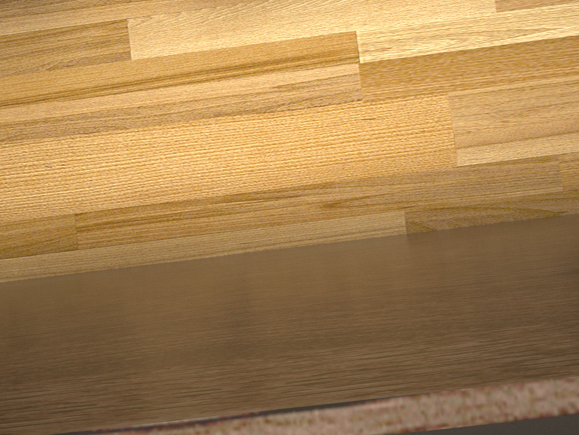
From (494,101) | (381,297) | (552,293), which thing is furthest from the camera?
(494,101)

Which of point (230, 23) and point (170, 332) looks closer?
point (170, 332)

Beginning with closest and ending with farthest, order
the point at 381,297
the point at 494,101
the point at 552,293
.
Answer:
1. the point at 552,293
2. the point at 381,297
3. the point at 494,101

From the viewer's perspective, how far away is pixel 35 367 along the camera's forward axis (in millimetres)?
416

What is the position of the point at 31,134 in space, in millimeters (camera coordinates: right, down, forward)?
(-654, -157, 1273)

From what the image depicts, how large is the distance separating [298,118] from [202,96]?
25cm

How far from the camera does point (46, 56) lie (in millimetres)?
1274

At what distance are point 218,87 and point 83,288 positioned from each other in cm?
59

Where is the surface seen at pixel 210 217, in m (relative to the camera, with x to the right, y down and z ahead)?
(-0.20, 0.05, 1.26)

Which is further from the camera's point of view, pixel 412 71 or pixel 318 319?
pixel 412 71

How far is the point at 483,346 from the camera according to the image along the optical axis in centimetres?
33

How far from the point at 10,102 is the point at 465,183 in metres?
1.17

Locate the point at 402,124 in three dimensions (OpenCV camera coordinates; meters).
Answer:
(0.28, -0.18, 1.25)

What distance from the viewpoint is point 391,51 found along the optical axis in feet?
4.10

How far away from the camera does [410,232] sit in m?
1.24

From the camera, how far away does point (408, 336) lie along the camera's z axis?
1.23 ft

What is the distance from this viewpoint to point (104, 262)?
1264 millimetres

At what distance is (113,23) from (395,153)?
783mm

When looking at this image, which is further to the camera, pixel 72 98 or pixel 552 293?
pixel 72 98

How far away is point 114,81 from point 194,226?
0.42 metres

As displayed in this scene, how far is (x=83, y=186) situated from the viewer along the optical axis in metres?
1.27

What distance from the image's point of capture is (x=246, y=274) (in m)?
0.84

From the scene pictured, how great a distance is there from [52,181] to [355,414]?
120cm
